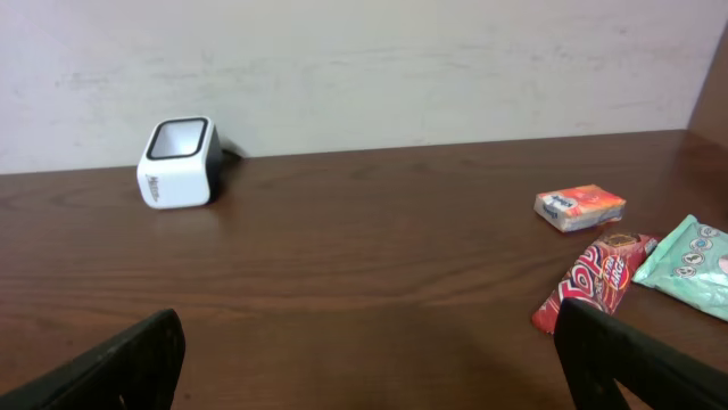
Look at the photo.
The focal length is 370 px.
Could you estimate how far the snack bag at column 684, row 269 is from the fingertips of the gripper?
Approximately 0.338 m
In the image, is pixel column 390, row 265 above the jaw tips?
Yes
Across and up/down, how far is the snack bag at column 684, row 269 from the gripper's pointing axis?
Right 0.265 m, down 0.103 m
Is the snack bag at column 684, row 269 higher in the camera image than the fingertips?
Yes
